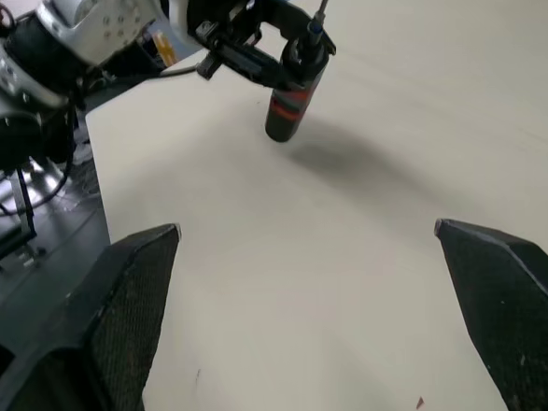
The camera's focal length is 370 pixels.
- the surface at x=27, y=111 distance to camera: 0.306 m
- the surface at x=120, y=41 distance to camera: 0.294 m
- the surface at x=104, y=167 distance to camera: 0.505 m
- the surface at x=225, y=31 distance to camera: 0.273 m
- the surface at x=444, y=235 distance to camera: 0.098 m
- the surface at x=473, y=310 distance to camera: 0.084 m
